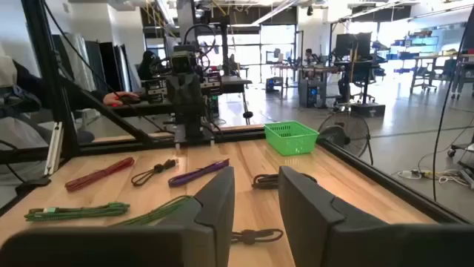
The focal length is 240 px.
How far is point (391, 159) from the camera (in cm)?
254.2
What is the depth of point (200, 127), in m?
0.763
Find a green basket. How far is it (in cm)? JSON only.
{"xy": [298, 136], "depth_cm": 63.5}
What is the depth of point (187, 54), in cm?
56.5
